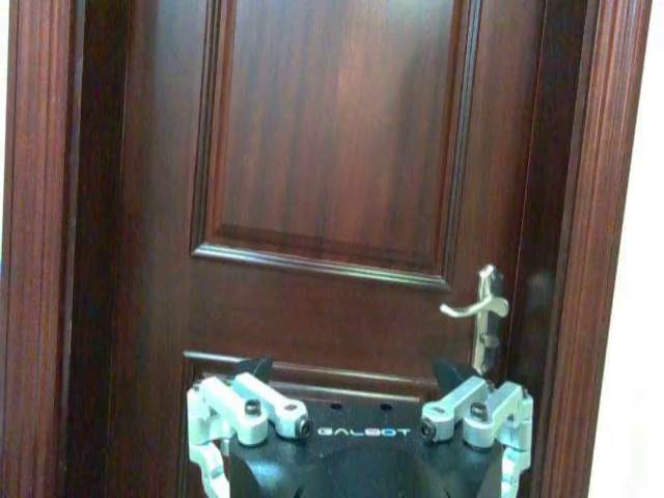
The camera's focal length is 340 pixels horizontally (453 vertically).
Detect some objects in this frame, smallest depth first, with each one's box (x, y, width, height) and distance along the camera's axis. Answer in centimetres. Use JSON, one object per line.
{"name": "silver door handle", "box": [440, 265, 69, 110], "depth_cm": 54.2}
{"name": "brown wooden door", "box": [108, 0, 436, 496], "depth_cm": 56.3}

